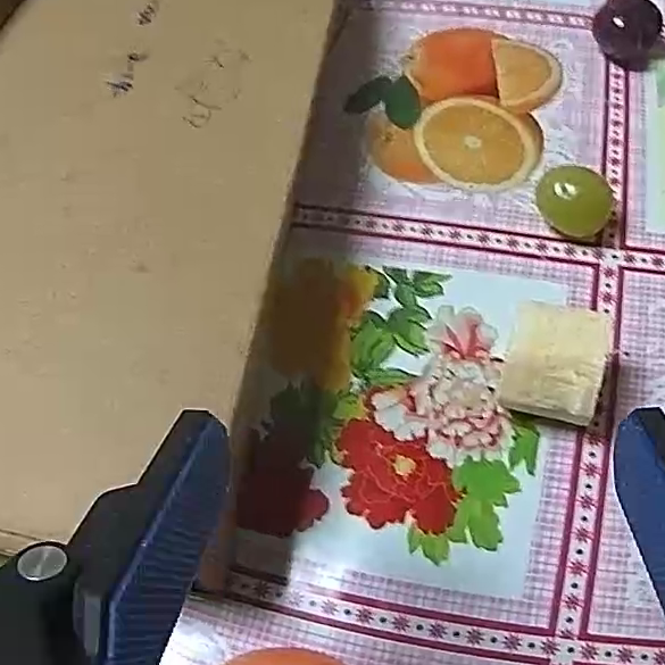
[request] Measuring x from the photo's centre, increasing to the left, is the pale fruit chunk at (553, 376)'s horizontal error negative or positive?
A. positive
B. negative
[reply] B
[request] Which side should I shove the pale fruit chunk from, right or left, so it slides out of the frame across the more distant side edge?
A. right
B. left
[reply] A
